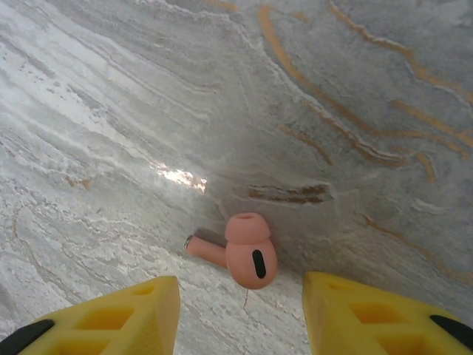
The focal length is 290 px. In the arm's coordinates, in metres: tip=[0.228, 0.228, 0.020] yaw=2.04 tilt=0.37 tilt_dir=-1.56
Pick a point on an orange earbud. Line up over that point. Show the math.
Orange earbud: at (248, 254)
Spot straight below the gripper: (247, 274)
Offset right in the image ≈ 0.005 m
Offset up in the image ≈ 0.017 m
Image right, in the arm's axes = (cos(yaw), sin(yaw)) = (cos(2.04), sin(2.04)) = (-0.452, 0.892)
Image up, in the arm's axes = (-sin(yaw), cos(yaw)) = (-0.892, -0.452)
Move = offset right × image right + offset up × image up = 0.005 × (-0.452, 0.892) + 0.017 × (-0.892, -0.452) = (-0.017, -0.003) m
Goal = tip + move = (0.228, 0.228) + (-0.017, -0.003) = (0.211, 0.225) m
Length of the move = √((-0.017)² + (-0.003)²) = 0.017 m
Lined up to begin with (within 0.02 m)? 0.017 < 0.02, so yes
